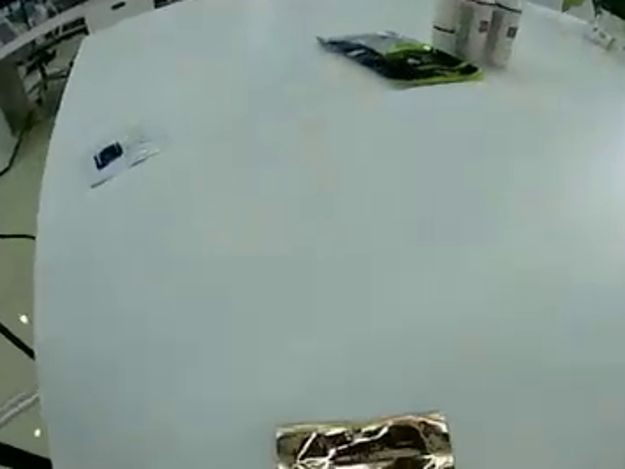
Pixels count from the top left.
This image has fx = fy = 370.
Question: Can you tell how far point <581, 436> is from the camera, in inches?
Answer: 4.2 in

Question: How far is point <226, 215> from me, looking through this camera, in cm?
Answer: 19.4 cm

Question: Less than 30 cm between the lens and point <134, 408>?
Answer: yes

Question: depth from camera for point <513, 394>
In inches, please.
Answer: 4.8 in

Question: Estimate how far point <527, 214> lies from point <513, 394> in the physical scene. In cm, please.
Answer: 11.5 cm

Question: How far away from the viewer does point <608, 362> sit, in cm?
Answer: 12.8 cm

